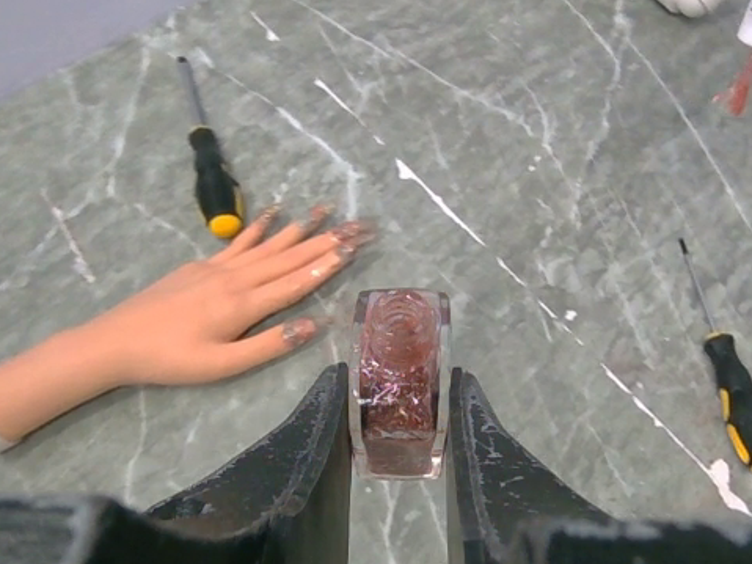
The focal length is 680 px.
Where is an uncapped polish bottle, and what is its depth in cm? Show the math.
Location: (401, 346)
Edges: (401, 288), (401, 479)
Apparent span = 479 - 288 = 191 px
Real span ≈ 4.1 cm
Depth = focal length * real span / apparent span = 680 * 4.1 / 191 = 14.6 cm
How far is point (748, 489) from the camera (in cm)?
37.3
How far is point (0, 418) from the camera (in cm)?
38.1
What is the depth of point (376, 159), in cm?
50.5
